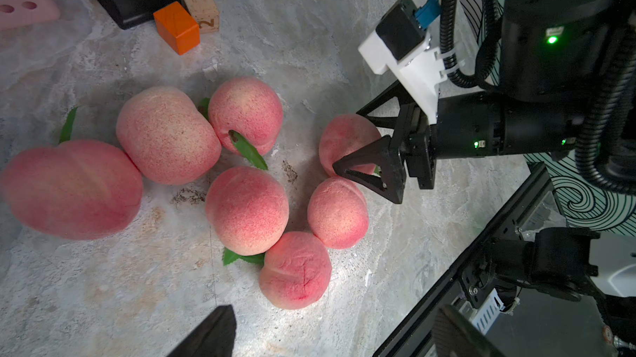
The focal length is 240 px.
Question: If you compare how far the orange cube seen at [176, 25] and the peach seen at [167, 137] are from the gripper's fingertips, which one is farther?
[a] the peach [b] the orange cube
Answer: b

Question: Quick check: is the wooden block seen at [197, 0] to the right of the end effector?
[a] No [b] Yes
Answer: a

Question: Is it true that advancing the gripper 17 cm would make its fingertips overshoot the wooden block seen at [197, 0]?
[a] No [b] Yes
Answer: a

